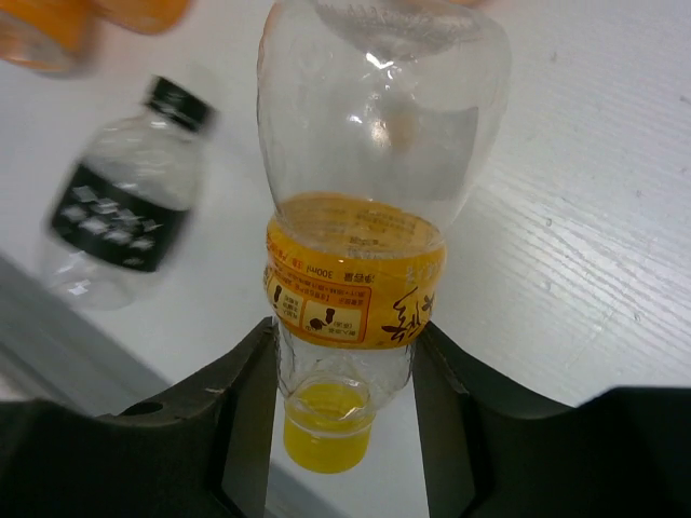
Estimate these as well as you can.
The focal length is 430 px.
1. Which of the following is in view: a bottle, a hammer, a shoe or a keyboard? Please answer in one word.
Bottle
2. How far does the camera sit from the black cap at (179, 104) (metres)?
0.225
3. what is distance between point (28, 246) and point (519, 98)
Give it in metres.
0.340
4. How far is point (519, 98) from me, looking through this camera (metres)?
0.206
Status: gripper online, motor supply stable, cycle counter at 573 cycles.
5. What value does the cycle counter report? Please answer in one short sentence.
The cycle counter reports 573 cycles.
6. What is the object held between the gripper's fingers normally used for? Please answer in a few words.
Holding drinks
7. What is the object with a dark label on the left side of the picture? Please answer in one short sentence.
It is a clear plastic bottle with a black cap.
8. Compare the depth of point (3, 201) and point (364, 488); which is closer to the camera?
point (364, 488)
